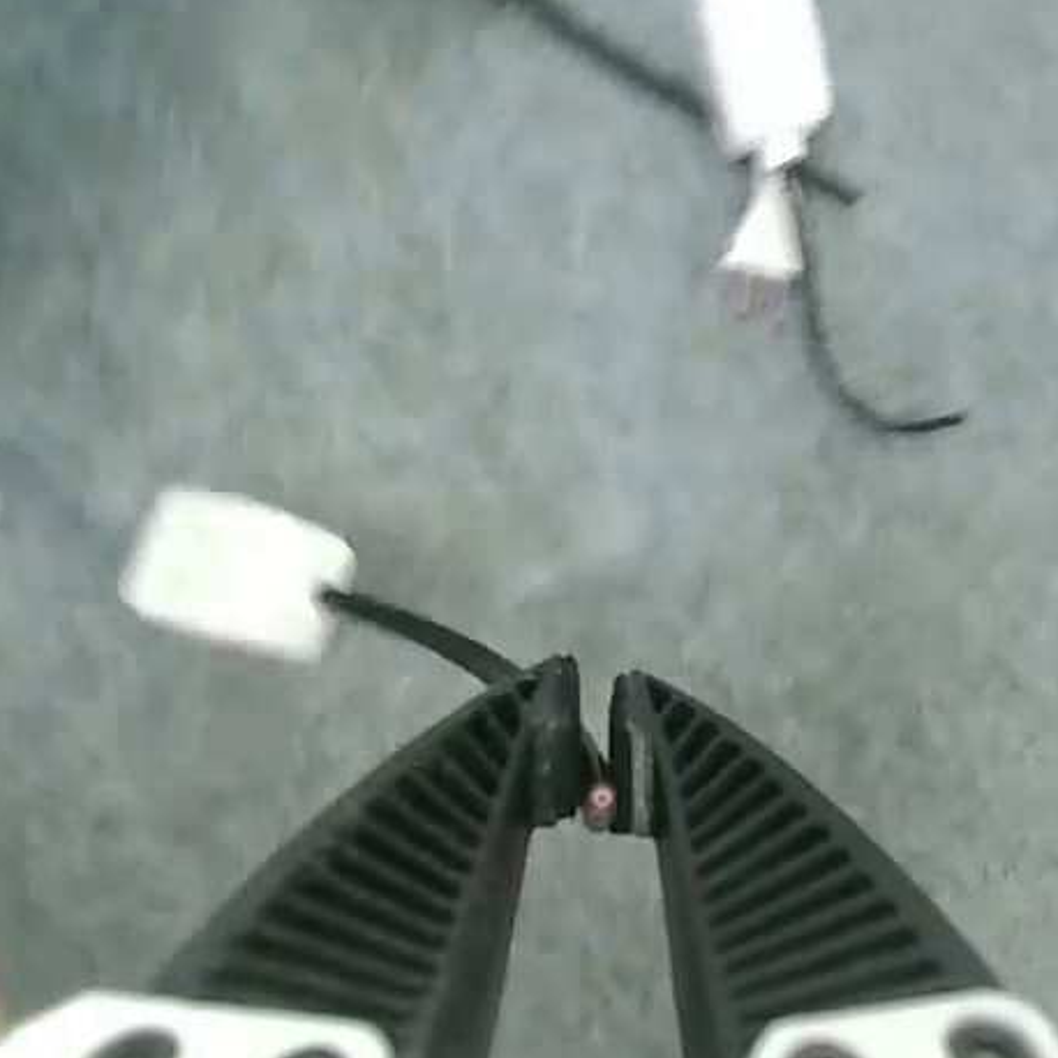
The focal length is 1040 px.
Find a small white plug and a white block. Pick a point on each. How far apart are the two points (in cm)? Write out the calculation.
Small white plug: pixel (765, 241), depth ≈ 33.4 cm
White block: pixel (236, 576), depth ≈ 27.3 cm
Difference across the image ≈ 17.8 cm
Depth difference = 33.4 - 27.3 = 6.1 cm
Straight-line distance = sqrt(difference across the image^2 + depth difference^2) = sqrt(17.8^2 + 6.1^2) = 18.8 cm
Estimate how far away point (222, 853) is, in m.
0.277
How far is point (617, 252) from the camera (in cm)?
31.4
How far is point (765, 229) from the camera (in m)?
0.334
